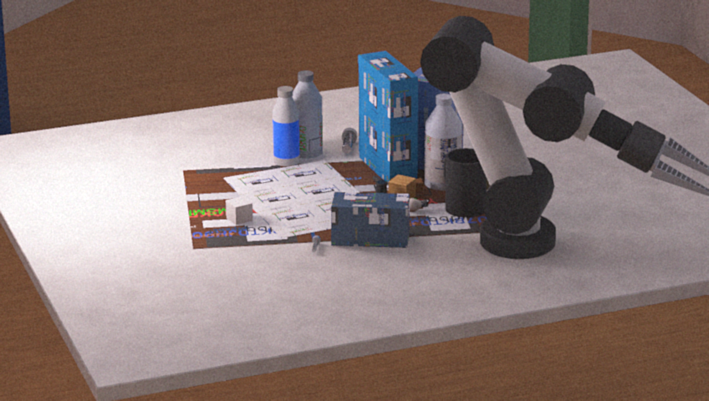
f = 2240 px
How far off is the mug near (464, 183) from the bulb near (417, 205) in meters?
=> about 0.10 m
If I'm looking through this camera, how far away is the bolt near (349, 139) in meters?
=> about 4.41 m
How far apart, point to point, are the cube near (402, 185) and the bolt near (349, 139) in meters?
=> about 0.27 m
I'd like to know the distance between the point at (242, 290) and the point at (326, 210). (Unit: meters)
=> about 0.36 m
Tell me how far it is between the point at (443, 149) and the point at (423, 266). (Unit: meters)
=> about 0.34 m
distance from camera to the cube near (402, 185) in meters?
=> about 4.17 m
